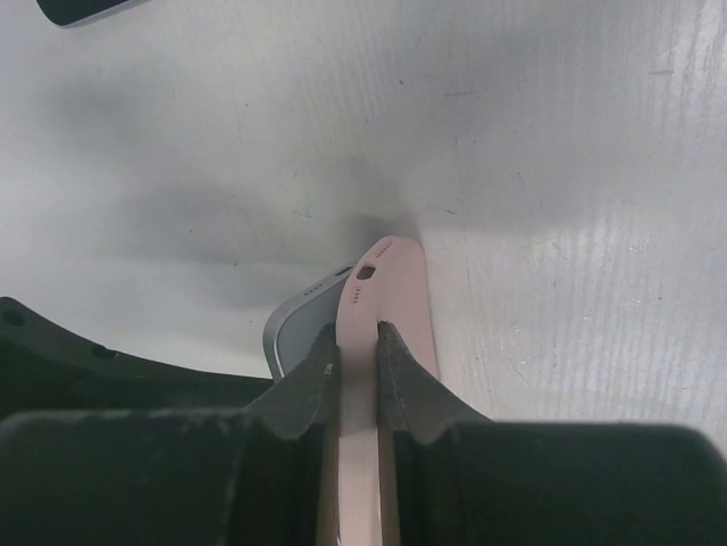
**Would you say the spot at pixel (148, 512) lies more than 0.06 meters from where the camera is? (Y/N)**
N

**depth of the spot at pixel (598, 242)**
The distance from the camera to the spot at pixel (598, 242) is 0.152 meters.

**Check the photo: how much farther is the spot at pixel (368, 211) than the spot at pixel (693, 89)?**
Compared with the spot at pixel (693, 89), the spot at pixel (368, 211) is farther from the lens by 0.060 meters.

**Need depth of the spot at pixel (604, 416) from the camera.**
Seen from the camera, the spot at pixel (604, 416) lies at a depth of 0.188 meters.

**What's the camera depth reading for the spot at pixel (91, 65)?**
In this image, the depth of the spot at pixel (91, 65) is roughly 0.194 meters.

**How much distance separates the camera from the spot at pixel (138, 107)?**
From the viewpoint of this photo, the spot at pixel (138, 107) is 0.197 meters away.

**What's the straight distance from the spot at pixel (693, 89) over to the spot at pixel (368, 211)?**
The distance from the spot at pixel (693, 89) to the spot at pixel (368, 211) is 0.109 meters.

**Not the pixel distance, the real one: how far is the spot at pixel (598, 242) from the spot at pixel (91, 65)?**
As the crow flies, the spot at pixel (598, 242) to the spot at pixel (91, 65) is 0.222 meters.

